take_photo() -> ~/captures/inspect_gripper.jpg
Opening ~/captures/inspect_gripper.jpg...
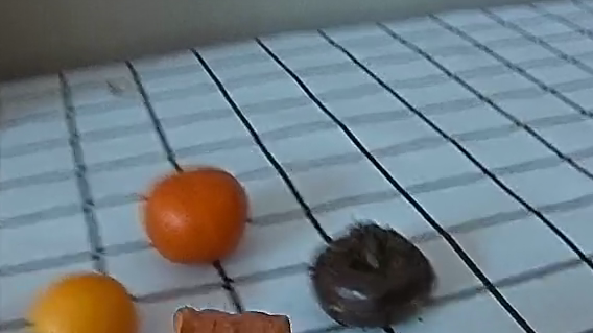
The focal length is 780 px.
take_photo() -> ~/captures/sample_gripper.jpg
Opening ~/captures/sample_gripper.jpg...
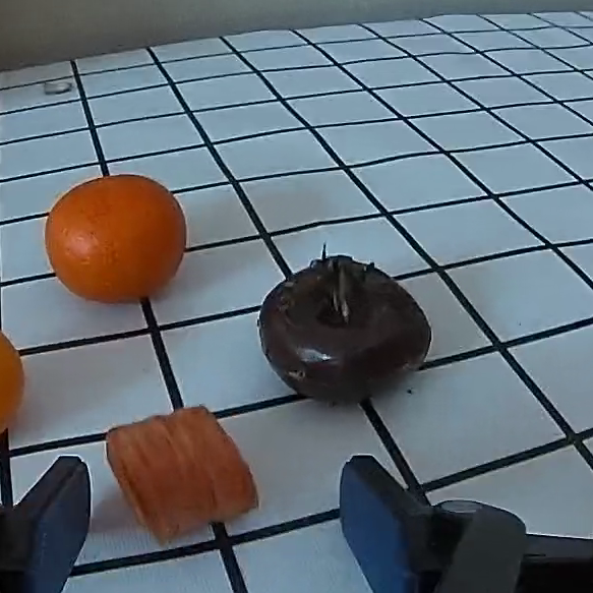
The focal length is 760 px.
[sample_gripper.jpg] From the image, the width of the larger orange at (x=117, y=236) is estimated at 4 centimetres.
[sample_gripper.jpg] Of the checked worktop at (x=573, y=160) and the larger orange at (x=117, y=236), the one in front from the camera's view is the larger orange.
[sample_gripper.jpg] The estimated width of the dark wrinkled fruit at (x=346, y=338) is 4 centimetres.
